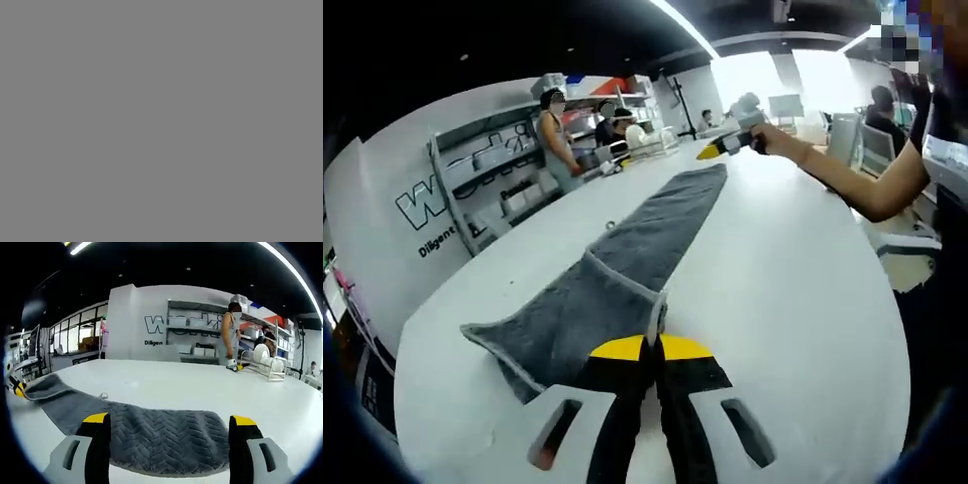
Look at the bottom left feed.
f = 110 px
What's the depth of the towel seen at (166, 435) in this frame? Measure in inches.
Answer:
6.9 inches.
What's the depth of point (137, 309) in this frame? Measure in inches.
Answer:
96.3 inches.
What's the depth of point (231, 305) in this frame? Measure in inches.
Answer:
56.9 inches.
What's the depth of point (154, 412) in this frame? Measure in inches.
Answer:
9.9 inches.
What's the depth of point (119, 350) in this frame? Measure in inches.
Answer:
102.0 inches.
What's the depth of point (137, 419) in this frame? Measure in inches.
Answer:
8.5 inches.
